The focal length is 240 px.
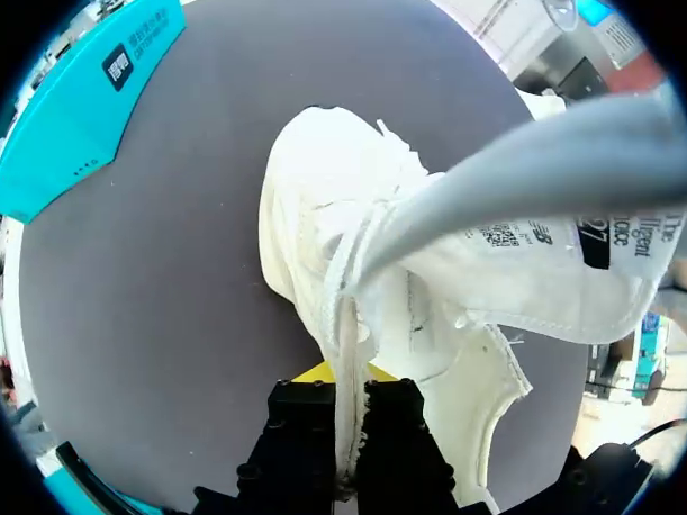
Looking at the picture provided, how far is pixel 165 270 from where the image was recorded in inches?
5.87

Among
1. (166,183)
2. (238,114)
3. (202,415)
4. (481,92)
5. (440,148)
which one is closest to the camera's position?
(202,415)

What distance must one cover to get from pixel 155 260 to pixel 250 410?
140 mm

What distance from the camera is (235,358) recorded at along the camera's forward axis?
0.148m

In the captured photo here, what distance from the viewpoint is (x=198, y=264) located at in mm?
155

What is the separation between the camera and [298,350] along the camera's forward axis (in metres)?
0.158

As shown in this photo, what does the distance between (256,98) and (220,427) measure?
30.0 cm

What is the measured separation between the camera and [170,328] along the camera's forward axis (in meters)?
0.142

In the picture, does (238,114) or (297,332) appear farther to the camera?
(238,114)

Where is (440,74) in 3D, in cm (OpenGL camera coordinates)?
(13.6, 26.4, -24.5)

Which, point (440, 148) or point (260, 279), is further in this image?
point (440, 148)

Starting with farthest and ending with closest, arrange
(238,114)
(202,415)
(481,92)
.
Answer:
1. (481,92)
2. (238,114)
3. (202,415)

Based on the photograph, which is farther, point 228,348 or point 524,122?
point 524,122

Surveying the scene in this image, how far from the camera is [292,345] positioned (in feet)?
0.517

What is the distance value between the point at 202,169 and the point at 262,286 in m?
0.115

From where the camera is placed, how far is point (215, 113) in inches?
7.06

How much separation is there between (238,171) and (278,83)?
0.386 feet

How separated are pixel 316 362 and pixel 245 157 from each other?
17.2 centimetres

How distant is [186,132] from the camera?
0.561ft

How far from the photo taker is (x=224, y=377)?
14.4 cm

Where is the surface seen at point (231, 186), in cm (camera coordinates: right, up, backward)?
(-9.0, 5.8, -17.0)

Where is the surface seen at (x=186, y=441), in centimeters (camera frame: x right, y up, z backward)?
(-13.6, -15.5, -12.2)

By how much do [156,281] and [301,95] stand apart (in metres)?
0.217
